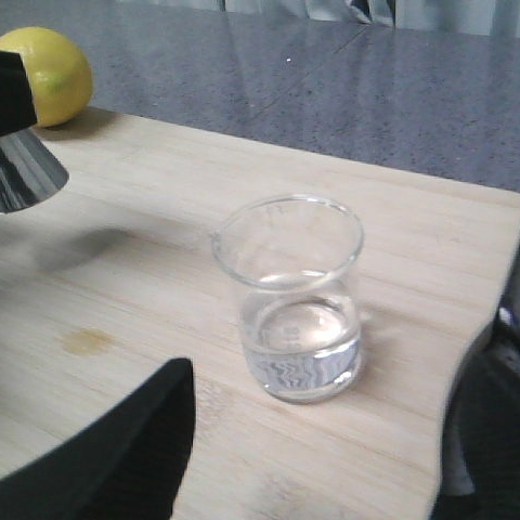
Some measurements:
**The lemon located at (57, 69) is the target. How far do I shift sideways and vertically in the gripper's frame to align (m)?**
Move the gripper 0.174 m to the left and 0.057 m up.

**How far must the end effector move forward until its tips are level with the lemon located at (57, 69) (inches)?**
10.4 in.

